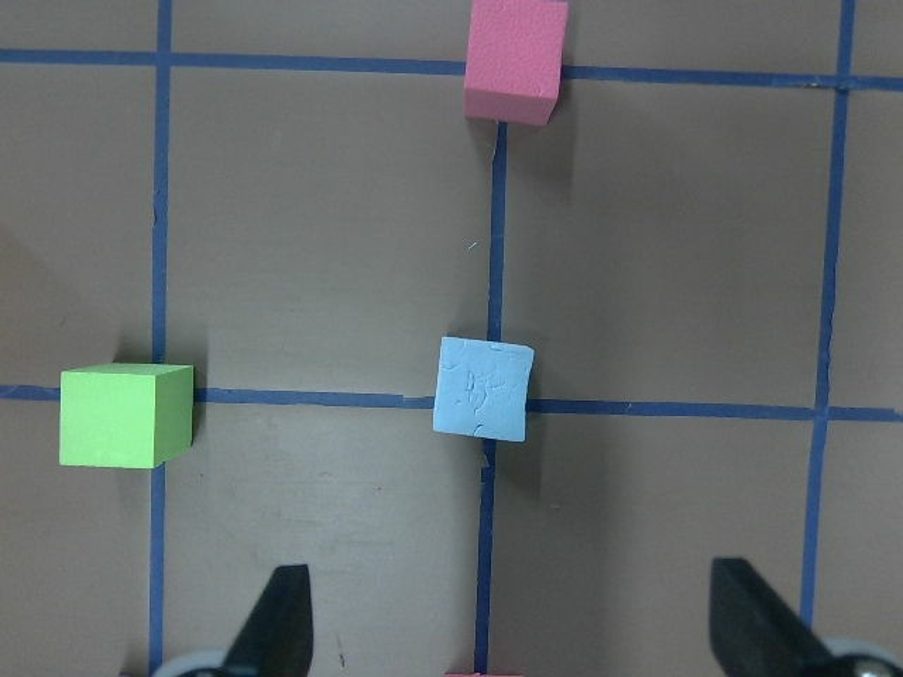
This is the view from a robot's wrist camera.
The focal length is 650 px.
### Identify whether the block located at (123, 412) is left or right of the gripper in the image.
left

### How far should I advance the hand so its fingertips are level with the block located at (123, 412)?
around 25.1 cm

